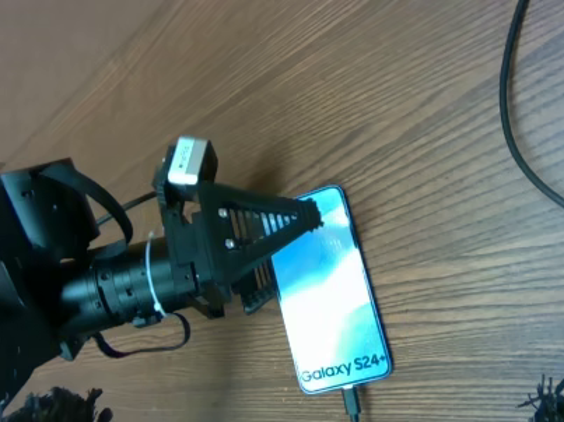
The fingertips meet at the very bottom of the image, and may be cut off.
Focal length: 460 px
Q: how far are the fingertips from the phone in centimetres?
28.6
